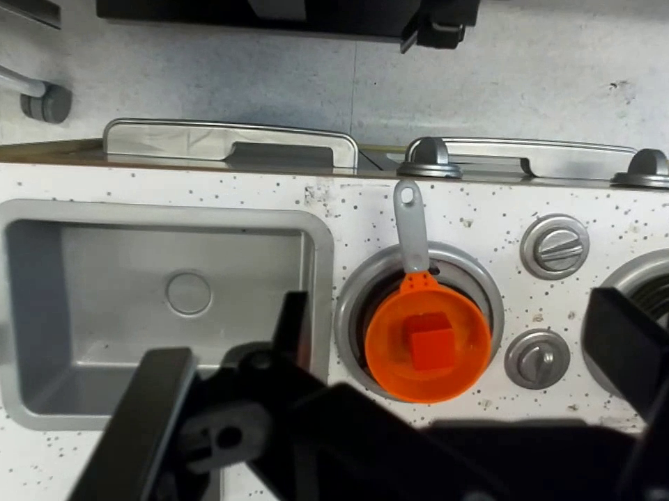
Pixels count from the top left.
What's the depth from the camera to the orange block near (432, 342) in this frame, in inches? 14.1 inches
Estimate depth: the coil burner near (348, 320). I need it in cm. 39.9 centimetres
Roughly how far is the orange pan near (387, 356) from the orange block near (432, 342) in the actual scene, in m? 0.039 metres
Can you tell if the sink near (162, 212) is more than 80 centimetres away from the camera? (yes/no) no
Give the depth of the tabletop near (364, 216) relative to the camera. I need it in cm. 39.1 centimetres
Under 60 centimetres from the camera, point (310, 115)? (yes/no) no
